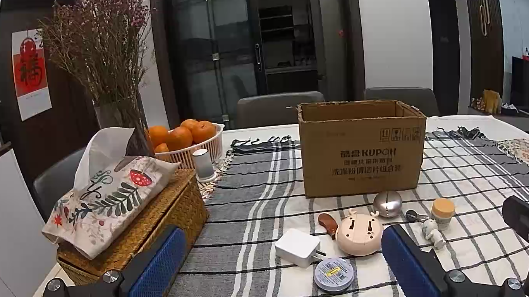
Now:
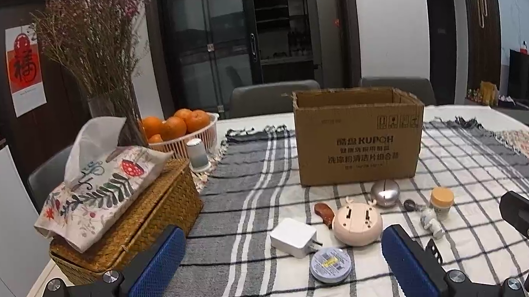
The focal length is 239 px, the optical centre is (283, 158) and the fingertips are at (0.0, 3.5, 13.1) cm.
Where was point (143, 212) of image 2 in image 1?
[151, 221]
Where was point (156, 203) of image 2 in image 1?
[164, 213]
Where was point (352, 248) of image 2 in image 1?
[355, 257]
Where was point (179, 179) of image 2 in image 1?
[186, 189]
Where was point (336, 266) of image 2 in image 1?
[339, 275]
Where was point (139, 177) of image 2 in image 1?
[147, 187]
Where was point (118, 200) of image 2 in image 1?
[127, 209]
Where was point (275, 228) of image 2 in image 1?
[280, 238]
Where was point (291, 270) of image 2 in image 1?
[295, 279]
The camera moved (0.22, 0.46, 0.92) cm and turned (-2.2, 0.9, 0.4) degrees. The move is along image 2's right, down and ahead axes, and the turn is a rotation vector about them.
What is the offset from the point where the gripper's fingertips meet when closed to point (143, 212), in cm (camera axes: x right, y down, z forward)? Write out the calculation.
Match in image 1: (151, 221)
Lens distortion: too large to triangulate
Depth by eye ~ 26.0 cm
Right of the camera ~ -17.7 cm
Down from the camera ~ 6.8 cm
Offset = (right, down, depth) - fingertips = (-17.7, 6.8, 26.0) - (0.0, 3.5, 13.1) = (-17.7, 3.3, 12.9) cm
Would the fingertips close on that exact spot? no
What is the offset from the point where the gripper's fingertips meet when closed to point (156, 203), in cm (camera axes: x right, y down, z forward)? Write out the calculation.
Match in image 1: (164, 213)
Lens distortion: too large to triangulate
Depth by eye ~ 28.2 cm
Right of the camera ~ -16.9 cm
Down from the camera ~ 6.0 cm
Offset = (right, down, depth) - fingertips = (-16.9, 6.0, 28.2) - (0.0, 3.5, 13.1) = (-16.9, 2.5, 15.1) cm
Would the fingertips close on that exact spot? no
